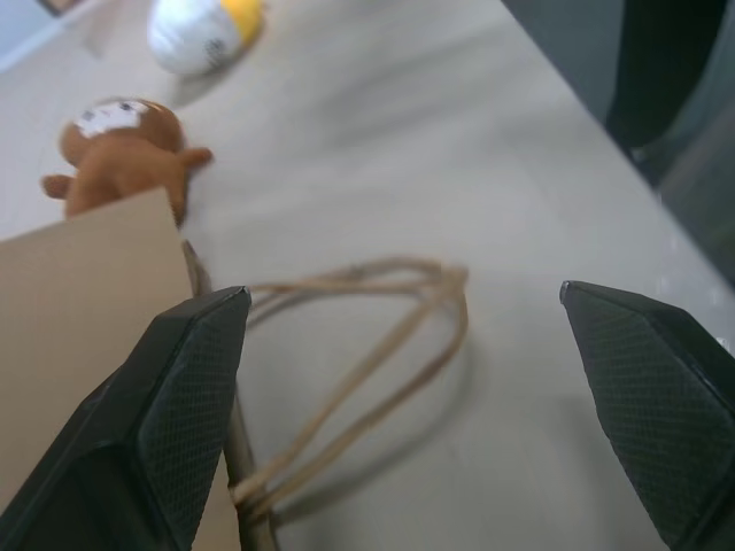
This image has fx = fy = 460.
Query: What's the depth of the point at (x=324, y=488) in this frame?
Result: 13 cm.
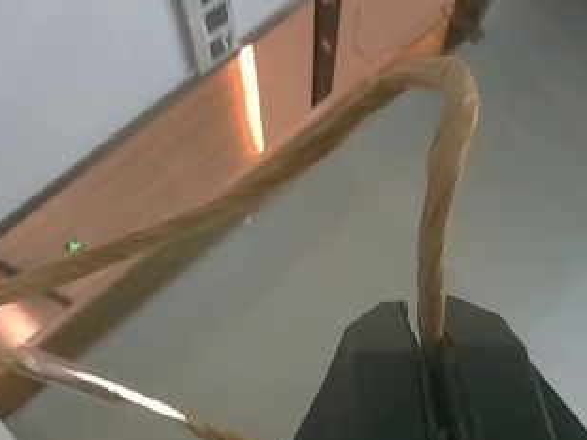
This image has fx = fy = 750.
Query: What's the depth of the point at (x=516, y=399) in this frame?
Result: 7 cm.
